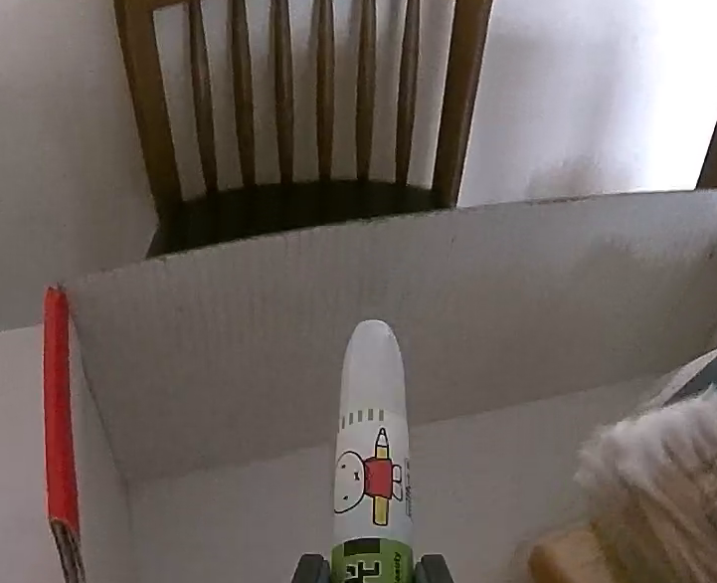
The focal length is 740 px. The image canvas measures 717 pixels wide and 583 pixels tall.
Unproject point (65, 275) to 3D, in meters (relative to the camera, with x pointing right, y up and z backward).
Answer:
(-0.444, 0.034, -1.075)

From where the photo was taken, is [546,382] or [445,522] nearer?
[445,522]

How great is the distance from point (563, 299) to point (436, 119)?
2.434 ft

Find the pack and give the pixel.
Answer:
(706,499)

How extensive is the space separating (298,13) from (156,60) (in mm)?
188

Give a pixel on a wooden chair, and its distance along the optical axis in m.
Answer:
[302,80], 0.958 m

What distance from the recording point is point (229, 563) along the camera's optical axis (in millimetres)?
260

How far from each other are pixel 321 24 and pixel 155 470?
0.752m

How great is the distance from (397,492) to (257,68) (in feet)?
2.823

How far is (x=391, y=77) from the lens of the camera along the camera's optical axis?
952mm

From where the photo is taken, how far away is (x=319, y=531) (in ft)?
0.892

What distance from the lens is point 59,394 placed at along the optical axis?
187 mm

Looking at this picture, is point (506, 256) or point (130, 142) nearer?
point (506, 256)

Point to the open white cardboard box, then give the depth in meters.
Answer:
(280, 329), 0.252 meters

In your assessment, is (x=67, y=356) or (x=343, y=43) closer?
(x=67, y=356)

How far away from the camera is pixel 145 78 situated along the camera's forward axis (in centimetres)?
86.4

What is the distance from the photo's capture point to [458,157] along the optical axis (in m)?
0.989

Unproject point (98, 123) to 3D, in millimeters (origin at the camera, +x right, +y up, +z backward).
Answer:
(-344, 231, -941)

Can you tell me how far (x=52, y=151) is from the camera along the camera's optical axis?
0.946m

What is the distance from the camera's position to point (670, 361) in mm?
329
